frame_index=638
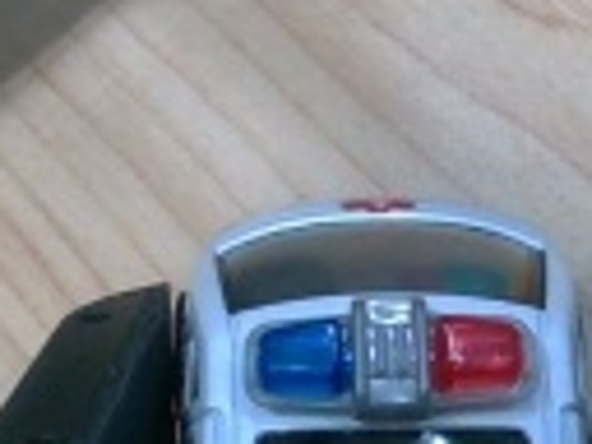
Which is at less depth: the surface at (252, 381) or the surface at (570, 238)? The surface at (252, 381)
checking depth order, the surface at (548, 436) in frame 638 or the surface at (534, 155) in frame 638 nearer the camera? The surface at (548, 436) in frame 638
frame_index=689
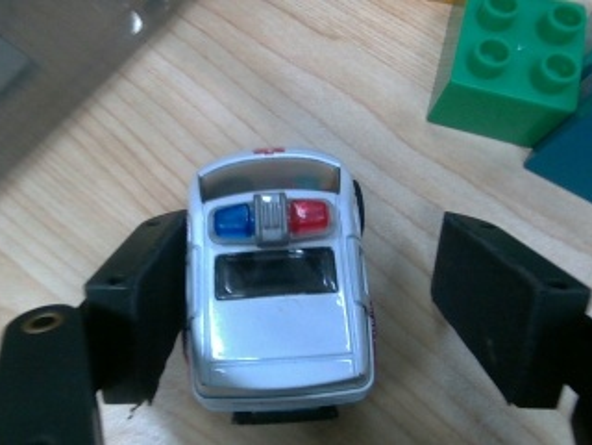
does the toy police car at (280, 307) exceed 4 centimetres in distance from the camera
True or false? True
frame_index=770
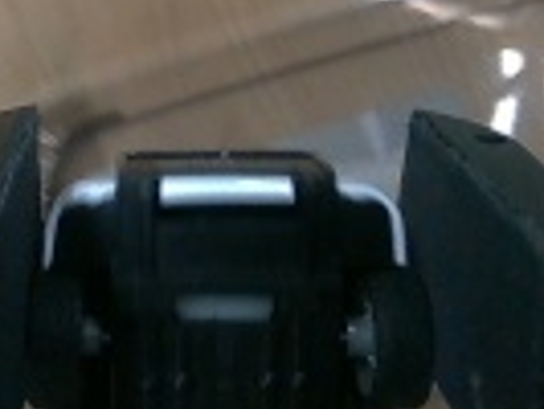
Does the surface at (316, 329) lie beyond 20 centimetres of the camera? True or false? False
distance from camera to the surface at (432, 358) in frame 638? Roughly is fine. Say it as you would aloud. Eight centimetres
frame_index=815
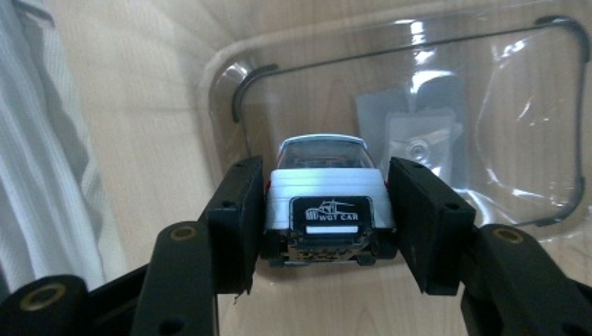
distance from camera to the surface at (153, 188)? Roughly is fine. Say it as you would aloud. Sixteen centimetres
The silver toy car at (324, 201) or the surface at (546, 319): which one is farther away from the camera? The silver toy car at (324, 201)
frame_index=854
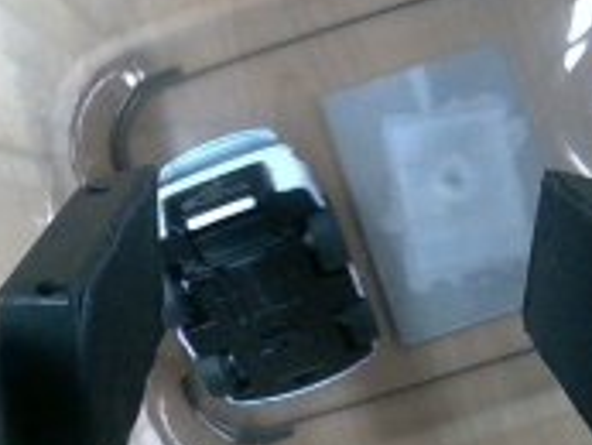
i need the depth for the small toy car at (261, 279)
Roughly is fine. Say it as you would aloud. Sixteen centimetres
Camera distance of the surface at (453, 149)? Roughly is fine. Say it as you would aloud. Twenty centimetres
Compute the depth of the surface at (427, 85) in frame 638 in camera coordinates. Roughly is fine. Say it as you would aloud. Fourteen centimetres
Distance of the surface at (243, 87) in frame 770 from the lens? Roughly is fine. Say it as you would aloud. Twenty-four centimetres
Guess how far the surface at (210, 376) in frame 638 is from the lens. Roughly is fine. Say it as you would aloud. Eight centimetres
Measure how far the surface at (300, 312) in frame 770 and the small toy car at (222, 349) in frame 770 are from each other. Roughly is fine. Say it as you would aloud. One centimetre
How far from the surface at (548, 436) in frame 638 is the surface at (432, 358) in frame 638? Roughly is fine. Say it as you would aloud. One centimetre
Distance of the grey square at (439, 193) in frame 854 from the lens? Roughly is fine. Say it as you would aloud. Twenty centimetres
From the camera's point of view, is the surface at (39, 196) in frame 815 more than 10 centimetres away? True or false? True
